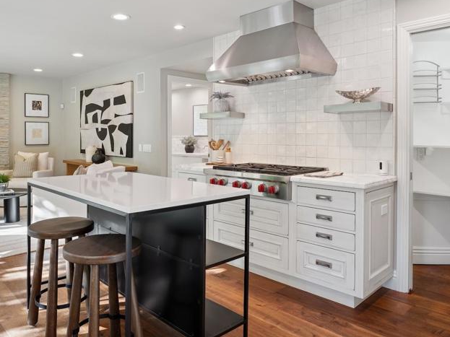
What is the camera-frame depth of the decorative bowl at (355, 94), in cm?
274.9
